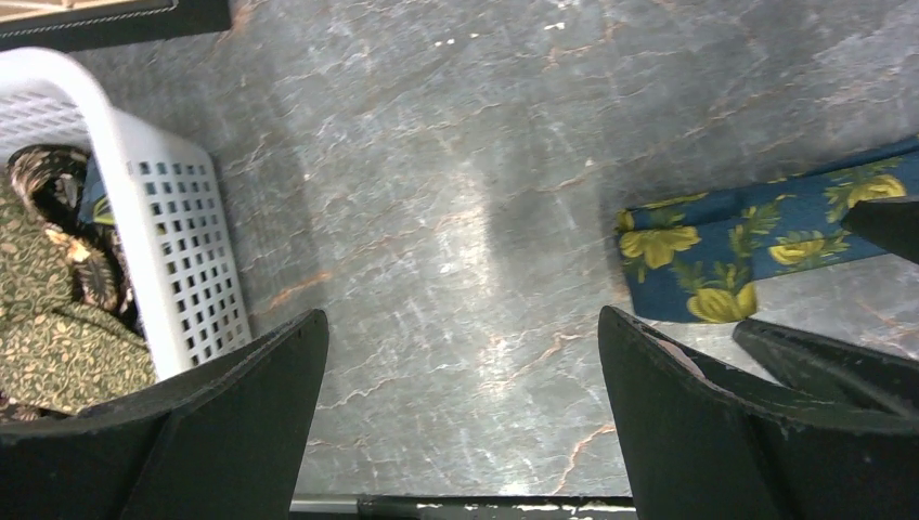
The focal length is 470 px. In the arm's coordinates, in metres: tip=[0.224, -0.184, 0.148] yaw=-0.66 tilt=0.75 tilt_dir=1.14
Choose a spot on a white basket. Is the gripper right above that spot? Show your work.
White basket: pixel (55, 108)
Going straight down, the gripper lands at: (509, 256)
Offset right in the picture ≈ -0.224 m
Offset up in the picture ≈ 0.083 m
Picture right, in the arm's axes = (cos(yaw), sin(yaw)) = (cos(-0.66), sin(-0.66)) = (0.790, -0.613)
Picture up, in the arm's axes = (-sin(yaw), cos(yaw)) = (0.613, 0.790)
Move = offset right * picture right + offset up * picture up = -0.224 * (0.790, -0.613) + 0.083 * (0.613, 0.790) = (-0.126, 0.203) m
Goal = tip + move = (0.224, -0.184) + (-0.126, 0.203) = (0.098, 0.019) m
Distance to move = sqrt((-0.126)^2 + 0.203^2) = 0.239 m
Lined up (within 0.02 m)? 0.239 >= 0.02, so no
